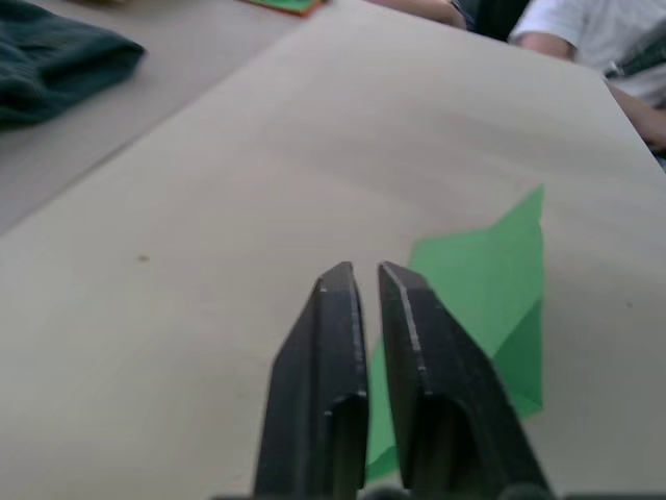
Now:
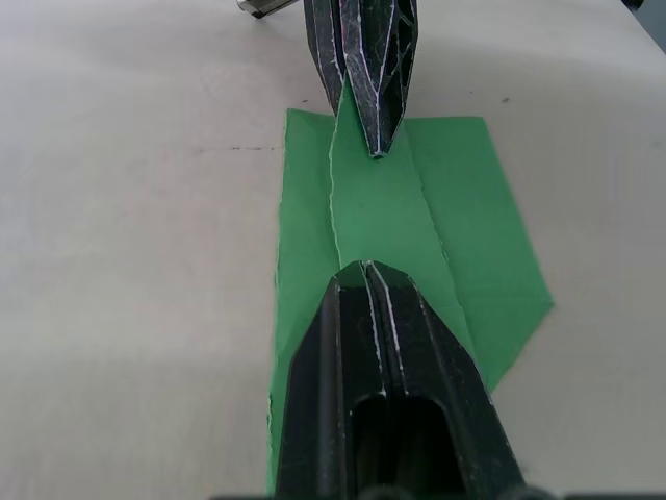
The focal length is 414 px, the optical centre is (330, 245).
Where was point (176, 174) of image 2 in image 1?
hidden
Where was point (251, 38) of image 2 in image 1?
[455, 216]
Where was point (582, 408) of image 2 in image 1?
out of view
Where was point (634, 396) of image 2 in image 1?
out of view
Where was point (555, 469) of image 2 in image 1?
out of view
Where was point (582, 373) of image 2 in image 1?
out of view
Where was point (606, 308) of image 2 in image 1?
out of view
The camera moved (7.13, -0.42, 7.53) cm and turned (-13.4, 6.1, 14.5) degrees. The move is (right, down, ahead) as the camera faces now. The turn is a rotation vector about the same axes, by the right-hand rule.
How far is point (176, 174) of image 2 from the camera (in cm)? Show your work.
In image 1: hidden, so can't triangulate
Depth ≈ 13.0 cm
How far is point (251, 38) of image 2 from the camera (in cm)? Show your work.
In image 1: (455, 216)
Lens distortion: small
Corrected for the turn = (455, 216) rotated by (13.4, -6.1, -14.5) degrees = (390, 92)
Disparity in x = 390 - 251 = 139 px
Pixels from centre = 390 - 330 = 60 px
Depth = (focal length × move right - pixels from centre × move ahead) / disparity = (414 × 7.13 - 60 × 7.53) / 139 = (2951.82 - 451.8) / 139 = 2500.02 / 139 = 18.0 cm
